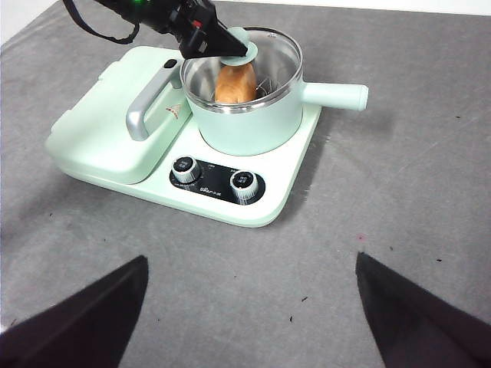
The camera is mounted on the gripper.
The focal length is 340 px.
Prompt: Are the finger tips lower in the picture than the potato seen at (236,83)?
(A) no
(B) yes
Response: B

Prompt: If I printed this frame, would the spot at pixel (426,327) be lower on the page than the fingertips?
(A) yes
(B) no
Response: A

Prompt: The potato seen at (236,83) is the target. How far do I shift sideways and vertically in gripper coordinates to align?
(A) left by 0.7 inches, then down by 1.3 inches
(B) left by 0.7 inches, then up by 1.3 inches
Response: B

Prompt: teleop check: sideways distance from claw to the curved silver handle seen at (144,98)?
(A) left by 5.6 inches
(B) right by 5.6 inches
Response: A

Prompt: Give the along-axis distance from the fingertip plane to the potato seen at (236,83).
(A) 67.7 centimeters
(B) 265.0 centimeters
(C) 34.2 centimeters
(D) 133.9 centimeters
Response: C

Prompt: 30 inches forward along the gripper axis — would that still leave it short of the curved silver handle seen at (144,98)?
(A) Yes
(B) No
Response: B

